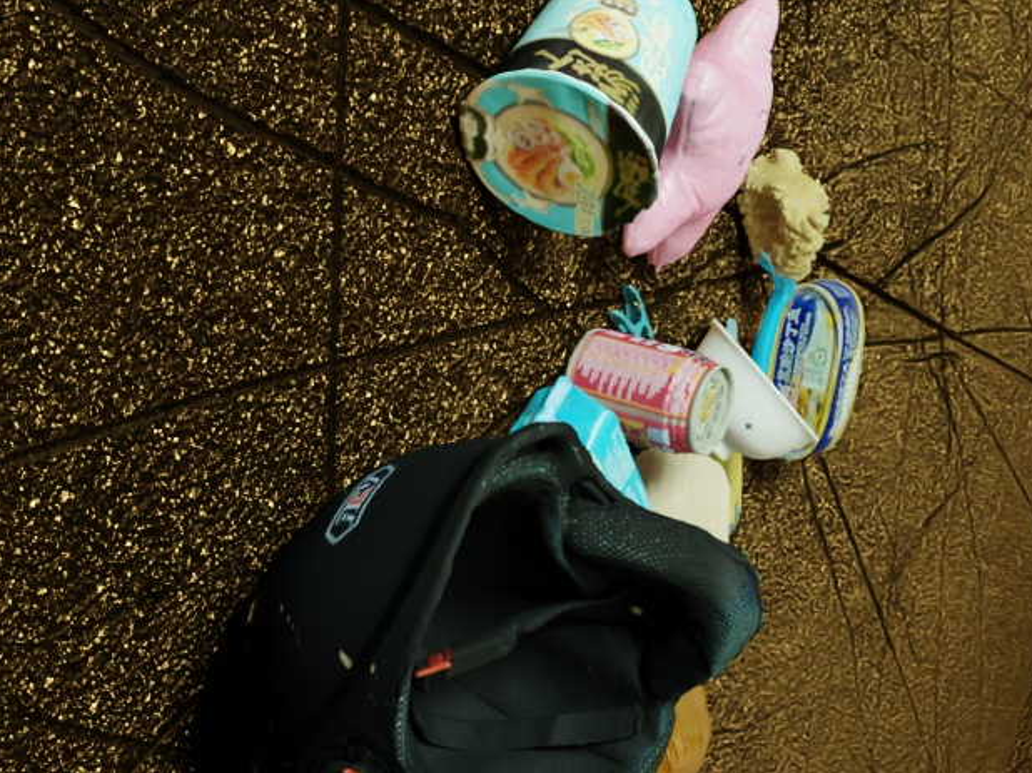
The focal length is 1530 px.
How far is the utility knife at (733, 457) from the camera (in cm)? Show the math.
Edges: (731, 316), (731, 539)
Physical span across the line of sight: about 17.8 cm
Span in pixels = 539 - 316 = 223 px
Distance = focal length * physical span / span in pixels = 1530 * 17.8 / 223 = 122.1 cm
